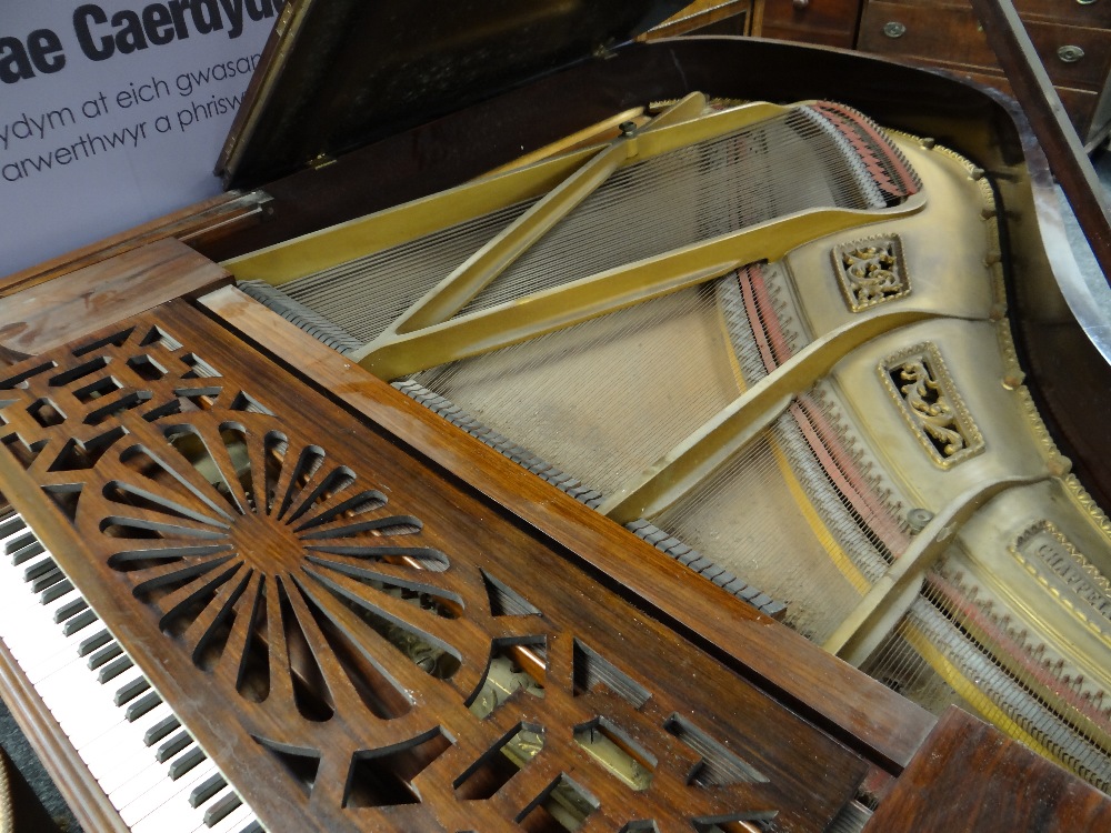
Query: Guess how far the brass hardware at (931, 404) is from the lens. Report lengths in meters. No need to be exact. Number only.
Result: 1.67
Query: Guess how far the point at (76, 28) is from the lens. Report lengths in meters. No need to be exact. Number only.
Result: 1.82
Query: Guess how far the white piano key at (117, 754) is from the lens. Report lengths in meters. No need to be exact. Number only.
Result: 1.21
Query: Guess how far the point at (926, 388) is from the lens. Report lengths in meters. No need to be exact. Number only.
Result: 1.68
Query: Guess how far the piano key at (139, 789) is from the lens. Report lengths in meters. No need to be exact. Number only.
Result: 1.19
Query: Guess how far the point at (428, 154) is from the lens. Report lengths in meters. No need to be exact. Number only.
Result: 2.05
